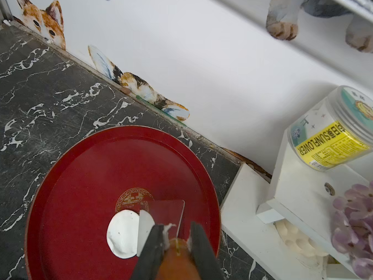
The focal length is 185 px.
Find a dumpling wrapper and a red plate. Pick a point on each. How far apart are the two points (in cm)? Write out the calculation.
Dumpling wrapper: pixel (121, 232), depth ≈ 30.3 cm
Red plate: pixel (81, 183), depth ≈ 32.8 cm
Gap across the image ≈ 10.3 cm
Depth gap = 32.8 - 30.3 = 2.5 cm
Total distance = √(gap across the image² + depth gap²) = √(10.3² + 2.5²) = 10.6 cm
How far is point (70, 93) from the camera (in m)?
0.42
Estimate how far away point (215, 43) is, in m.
0.33
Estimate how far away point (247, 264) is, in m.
0.34
